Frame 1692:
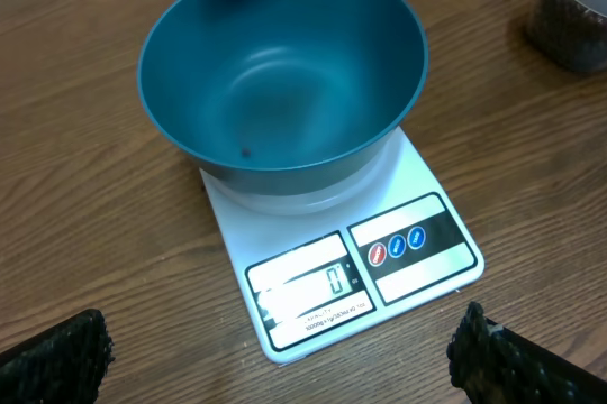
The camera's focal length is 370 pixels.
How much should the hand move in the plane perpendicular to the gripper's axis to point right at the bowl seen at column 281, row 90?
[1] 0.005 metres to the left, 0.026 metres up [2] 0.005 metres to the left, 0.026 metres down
1

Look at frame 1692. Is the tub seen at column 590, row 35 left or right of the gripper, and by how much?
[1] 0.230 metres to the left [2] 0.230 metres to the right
2

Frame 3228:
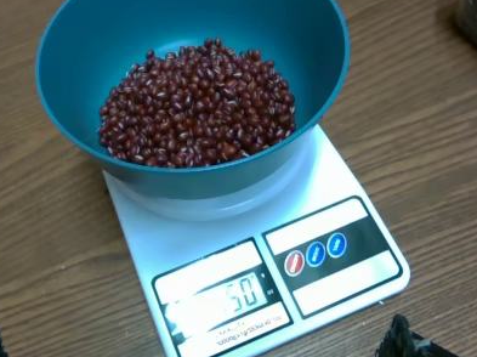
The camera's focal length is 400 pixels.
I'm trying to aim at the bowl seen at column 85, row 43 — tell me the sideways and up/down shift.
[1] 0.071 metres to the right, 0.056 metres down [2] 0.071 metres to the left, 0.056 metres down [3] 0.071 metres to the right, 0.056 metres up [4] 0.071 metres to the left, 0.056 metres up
4

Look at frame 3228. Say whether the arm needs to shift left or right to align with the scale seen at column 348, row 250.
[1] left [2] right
2

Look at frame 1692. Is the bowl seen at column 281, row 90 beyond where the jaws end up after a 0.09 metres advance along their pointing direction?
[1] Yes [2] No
1

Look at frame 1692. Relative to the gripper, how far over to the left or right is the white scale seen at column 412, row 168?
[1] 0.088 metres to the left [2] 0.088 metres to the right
2

